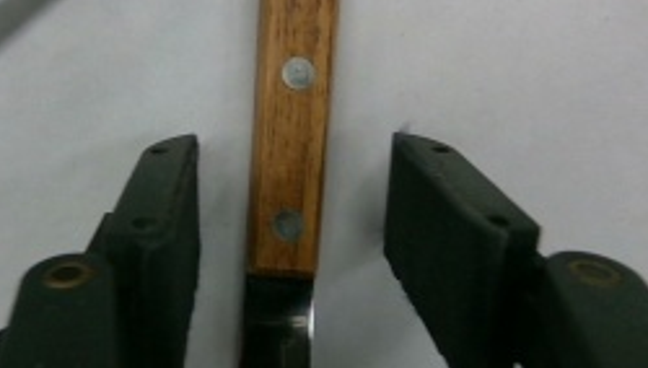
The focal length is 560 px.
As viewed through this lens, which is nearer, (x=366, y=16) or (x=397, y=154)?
(x=397, y=154)

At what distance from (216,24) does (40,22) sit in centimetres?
3.5

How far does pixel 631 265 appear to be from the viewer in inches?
4.87

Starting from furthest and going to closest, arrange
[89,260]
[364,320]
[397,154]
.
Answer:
[364,320]
[397,154]
[89,260]

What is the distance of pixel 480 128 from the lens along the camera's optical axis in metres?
0.12

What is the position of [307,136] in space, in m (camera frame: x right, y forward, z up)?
(-0.003, 0.103, 0.009)

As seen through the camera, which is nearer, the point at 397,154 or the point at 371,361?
the point at 397,154

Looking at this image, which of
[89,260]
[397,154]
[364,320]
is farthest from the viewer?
[364,320]

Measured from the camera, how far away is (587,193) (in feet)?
0.40

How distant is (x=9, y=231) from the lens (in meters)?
0.10

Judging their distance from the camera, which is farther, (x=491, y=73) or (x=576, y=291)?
(x=491, y=73)

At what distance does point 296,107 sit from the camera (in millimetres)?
102

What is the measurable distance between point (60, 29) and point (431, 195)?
78 mm

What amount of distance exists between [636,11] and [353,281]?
82mm

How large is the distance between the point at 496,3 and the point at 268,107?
0.06 metres

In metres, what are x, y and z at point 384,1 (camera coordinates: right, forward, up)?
(0.012, 0.116, 0.038)

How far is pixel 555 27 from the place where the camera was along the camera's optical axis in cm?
12.2

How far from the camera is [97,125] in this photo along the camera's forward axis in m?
0.11

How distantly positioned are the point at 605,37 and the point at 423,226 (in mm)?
69

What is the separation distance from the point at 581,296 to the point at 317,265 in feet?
0.16

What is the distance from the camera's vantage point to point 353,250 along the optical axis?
0.374 feet

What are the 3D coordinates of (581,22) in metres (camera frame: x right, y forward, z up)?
(0.053, 0.123, 0.034)

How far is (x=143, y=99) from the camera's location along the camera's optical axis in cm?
10.7
